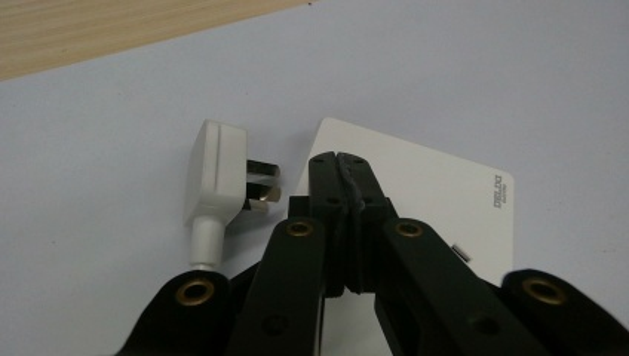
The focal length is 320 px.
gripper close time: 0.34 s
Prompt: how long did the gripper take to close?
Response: 0.34 s

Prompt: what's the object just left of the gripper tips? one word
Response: Plug

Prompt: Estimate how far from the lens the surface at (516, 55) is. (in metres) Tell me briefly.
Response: Estimated at 0.203 meters.

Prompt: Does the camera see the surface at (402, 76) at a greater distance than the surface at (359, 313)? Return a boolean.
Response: True

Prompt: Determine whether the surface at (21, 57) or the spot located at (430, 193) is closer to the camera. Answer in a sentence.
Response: I'd say the spot located at (430, 193).

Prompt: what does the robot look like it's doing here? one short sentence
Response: It seems to be plugging in or handling a white plug next to a flat white panel.

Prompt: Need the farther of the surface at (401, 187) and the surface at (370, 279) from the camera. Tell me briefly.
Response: The surface at (401, 187).

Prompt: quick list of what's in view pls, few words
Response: black gripper, white plug, white panel, tabletop

